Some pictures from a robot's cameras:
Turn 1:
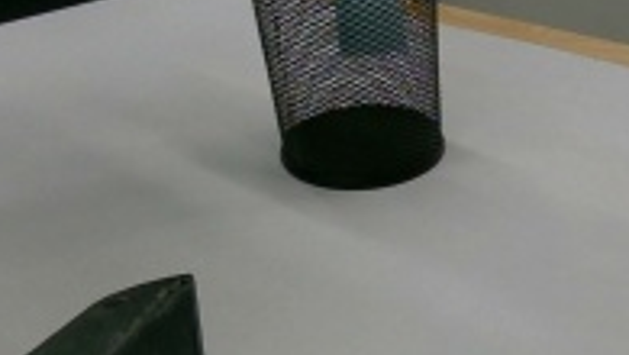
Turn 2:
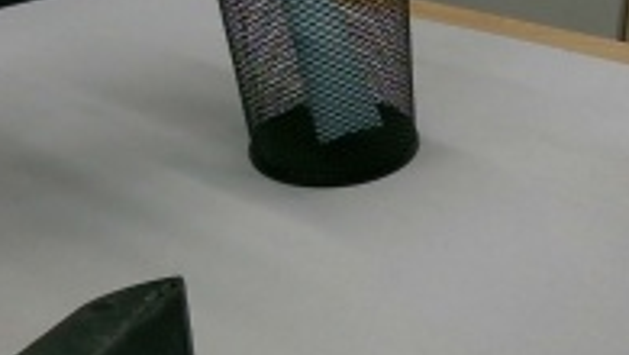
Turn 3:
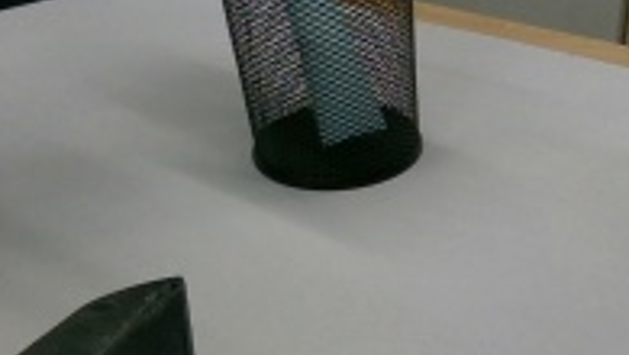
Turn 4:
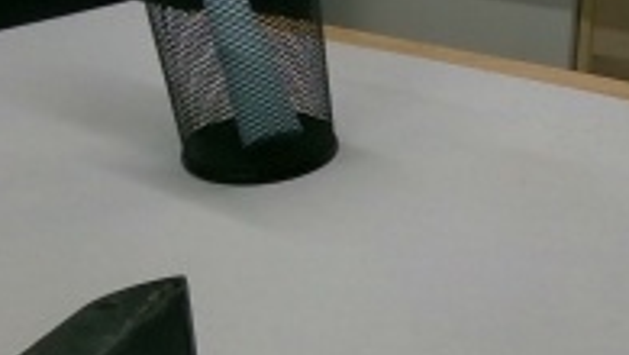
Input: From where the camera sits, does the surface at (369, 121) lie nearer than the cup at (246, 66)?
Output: Nope
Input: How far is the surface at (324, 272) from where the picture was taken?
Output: Approx. 28.8 cm
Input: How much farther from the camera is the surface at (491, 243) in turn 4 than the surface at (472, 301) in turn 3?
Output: 4.9 cm
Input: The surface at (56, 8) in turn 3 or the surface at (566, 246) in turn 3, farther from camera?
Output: The surface at (56, 8) in turn 3
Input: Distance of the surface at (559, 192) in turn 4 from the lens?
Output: Approx. 32.9 cm
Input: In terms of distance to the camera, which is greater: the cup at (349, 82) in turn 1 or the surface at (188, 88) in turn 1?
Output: The surface at (188, 88) in turn 1
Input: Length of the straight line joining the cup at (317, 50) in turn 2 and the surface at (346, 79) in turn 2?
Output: Approx. 1.7 cm
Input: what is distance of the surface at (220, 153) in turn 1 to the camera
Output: Approx. 38.2 cm
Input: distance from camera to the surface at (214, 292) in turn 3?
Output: Approx. 26.9 cm
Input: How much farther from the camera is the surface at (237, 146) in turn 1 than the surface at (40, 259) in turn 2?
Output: 8.7 cm
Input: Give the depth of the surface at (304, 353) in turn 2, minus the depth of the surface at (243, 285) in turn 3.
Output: -3.9 cm
